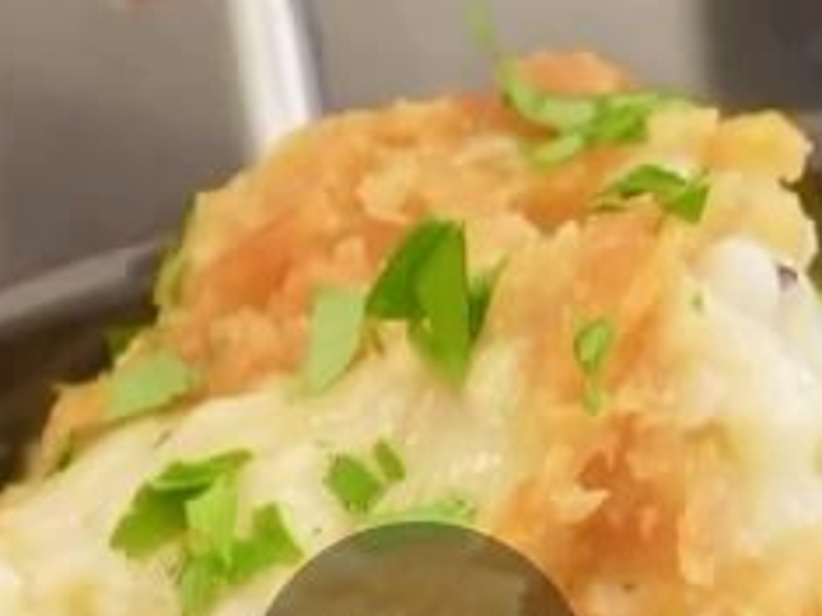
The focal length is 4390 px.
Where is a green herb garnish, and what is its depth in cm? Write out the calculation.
Location: (204, 530)
Opposite edges: (131, 502), (299, 561)
Apparent span = sqrt((299 - 131)**2 + (561 - 502)**2) = 178 px
Real span ~ 1.8 cm
Depth = focal length * real span / apparent span = 4390 * 1.8 / 178 = 44.4 cm
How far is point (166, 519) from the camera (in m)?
0.455
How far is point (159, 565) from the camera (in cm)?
45.4
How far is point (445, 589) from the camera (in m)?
0.440
